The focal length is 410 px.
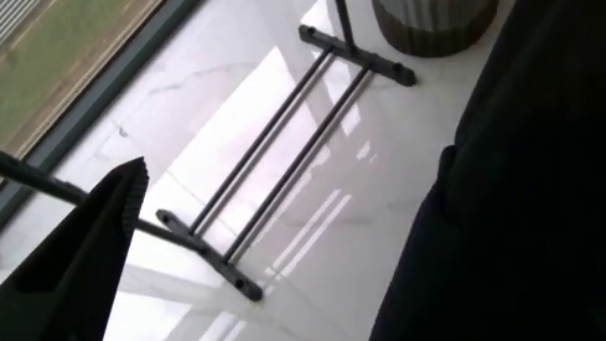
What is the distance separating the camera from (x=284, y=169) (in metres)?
1.089

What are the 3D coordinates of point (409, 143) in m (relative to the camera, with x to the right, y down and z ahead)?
(0.267, -0.068, 1.046)

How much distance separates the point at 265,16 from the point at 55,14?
0.644 m

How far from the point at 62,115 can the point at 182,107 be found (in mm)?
427

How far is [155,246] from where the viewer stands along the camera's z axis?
1082mm

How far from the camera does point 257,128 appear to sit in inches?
45.73

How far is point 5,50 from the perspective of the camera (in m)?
1.079

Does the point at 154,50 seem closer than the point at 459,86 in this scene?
No

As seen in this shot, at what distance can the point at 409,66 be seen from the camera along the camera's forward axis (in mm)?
1127

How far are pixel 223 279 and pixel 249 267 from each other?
74 millimetres

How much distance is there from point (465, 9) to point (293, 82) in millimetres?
485

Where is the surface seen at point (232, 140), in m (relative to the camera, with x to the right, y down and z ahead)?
(-0.207, -0.087, 1.163)

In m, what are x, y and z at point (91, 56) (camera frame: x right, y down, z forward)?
(-0.700, -0.379, 1.272)

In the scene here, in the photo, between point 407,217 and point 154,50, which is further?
point 154,50

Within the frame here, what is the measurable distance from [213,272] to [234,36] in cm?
76.7

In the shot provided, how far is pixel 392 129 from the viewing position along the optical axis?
1.071 m

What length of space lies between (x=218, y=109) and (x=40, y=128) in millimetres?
611

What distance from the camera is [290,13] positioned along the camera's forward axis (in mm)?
1302

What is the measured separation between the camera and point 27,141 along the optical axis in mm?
1243

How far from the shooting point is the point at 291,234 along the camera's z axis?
101.3 cm

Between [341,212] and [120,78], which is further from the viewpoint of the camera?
[120,78]
